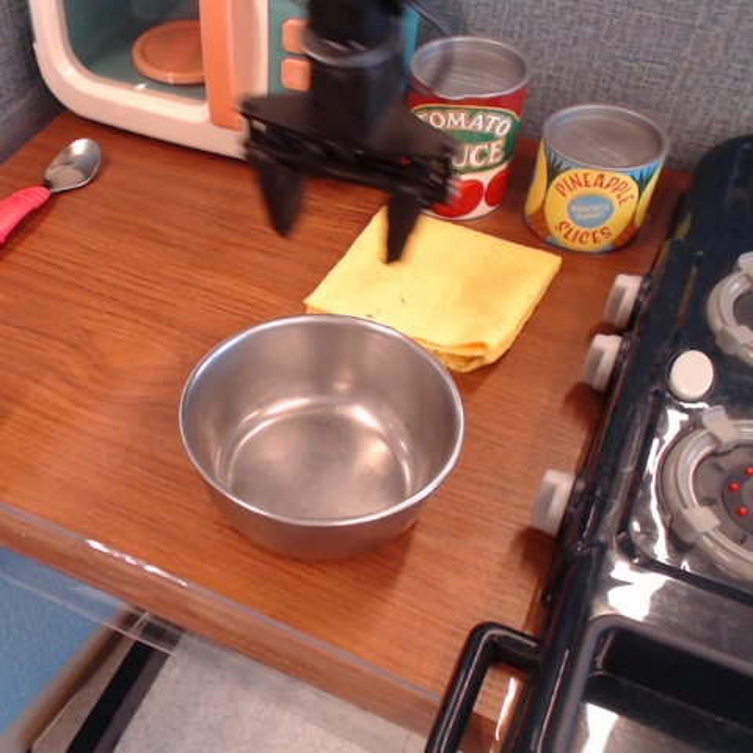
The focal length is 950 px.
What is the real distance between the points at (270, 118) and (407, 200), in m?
0.07
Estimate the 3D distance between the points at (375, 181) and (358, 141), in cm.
2.7
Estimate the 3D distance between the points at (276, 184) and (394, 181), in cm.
5.6
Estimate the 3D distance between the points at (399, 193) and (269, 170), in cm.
6.2
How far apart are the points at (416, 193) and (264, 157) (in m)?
0.07
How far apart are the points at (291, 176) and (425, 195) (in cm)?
6.6
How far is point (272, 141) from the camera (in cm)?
43.4
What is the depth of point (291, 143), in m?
0.44
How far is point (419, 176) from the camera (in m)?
0.41
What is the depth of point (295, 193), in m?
0.47
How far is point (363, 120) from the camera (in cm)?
39.7
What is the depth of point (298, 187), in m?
0.47
